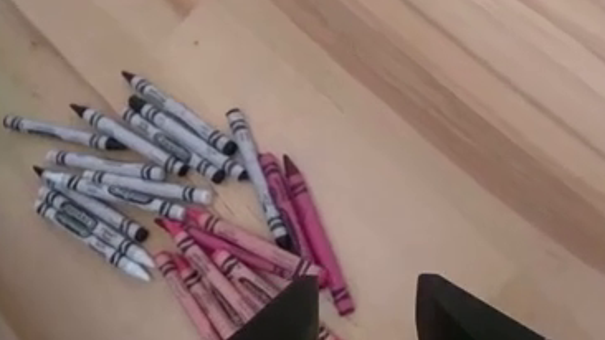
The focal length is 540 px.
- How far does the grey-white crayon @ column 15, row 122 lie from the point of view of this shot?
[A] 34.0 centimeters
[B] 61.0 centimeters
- A
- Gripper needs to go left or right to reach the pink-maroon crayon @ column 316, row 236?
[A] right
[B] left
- B
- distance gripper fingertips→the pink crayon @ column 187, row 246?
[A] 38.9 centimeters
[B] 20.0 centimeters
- B
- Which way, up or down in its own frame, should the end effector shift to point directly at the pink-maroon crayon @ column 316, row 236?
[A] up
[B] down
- B
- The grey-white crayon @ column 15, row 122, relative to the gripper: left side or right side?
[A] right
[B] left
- B
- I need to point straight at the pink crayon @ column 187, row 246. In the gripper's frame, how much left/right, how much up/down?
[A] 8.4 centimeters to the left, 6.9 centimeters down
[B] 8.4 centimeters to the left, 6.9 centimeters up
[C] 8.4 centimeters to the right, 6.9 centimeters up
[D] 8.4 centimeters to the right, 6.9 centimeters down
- A
